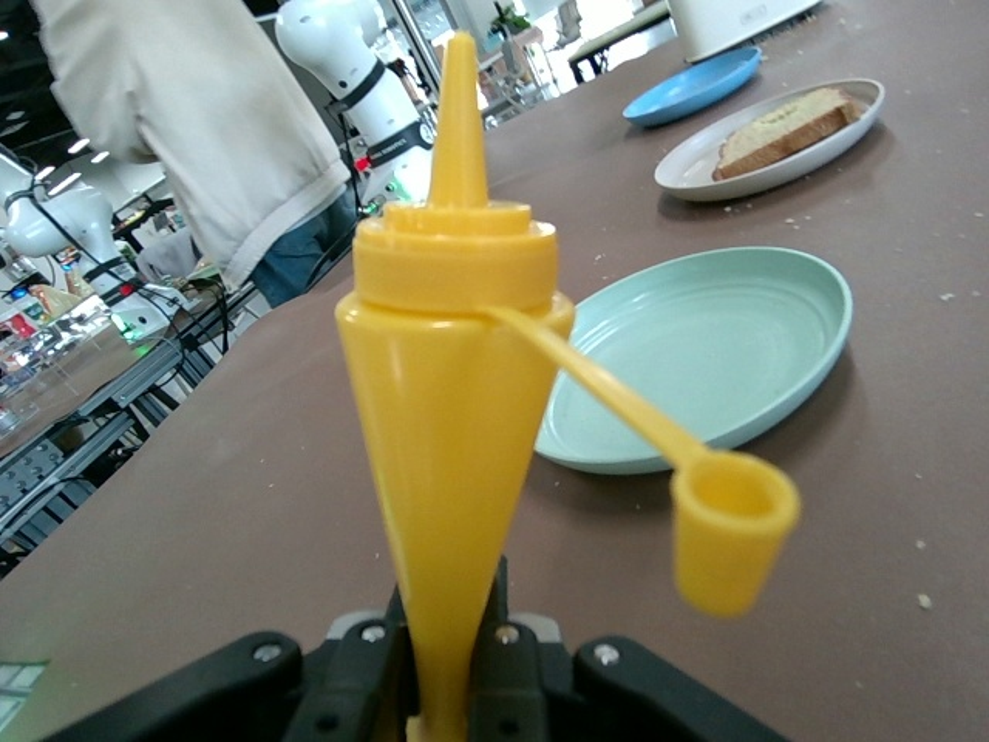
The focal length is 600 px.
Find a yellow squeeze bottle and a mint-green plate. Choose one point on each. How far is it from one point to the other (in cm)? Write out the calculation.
Yellow squeeze bottle: at (452, 387), depth: about 9.4 cm
Mint-green plate: at (727, 336), depth: about 35.4 cm
Offset across the image: about 14.5 cm
Depth offset = 35.4 - 9.4 = 26.0 cm
Distance = sqrt(offset across the image^2 + depth offset^2) = sqrt(14.5^2 + 26.0^2) = 29.8 cm
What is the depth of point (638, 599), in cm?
24.4
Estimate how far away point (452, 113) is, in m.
0.097
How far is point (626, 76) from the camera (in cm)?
130.8
